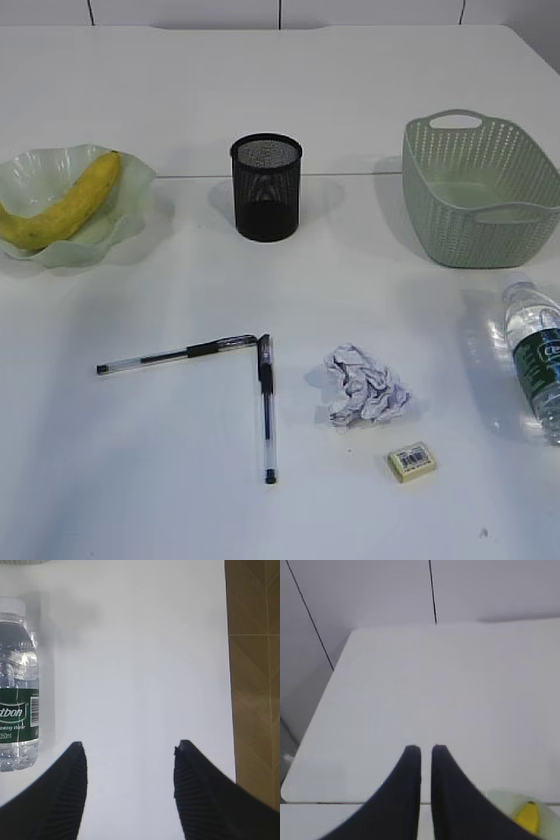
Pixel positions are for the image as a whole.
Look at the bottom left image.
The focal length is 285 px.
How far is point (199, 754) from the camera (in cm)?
10.3
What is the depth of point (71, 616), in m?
0.355
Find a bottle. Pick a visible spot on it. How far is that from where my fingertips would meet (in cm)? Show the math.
Where the fingertips would meet: pixel (130, 749), depth ~ 12.1 cm
Bottle: pixel (7, 685), depth ~ 28.2 cm
Ahead = object depth - fingertip depth = 28.2 - 12.1 = 16.1 cm
Right of the fingertips ~ -12.2 cm
Down from the fingertips ~ -2.9 cm
Total distance = sqrt(ahead**2 + right**2 + down**2) = sqrt(16.1**2 + (-12.2)**2 + (-2.9)**2) = 20.4 cm
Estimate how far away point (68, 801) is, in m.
0.087
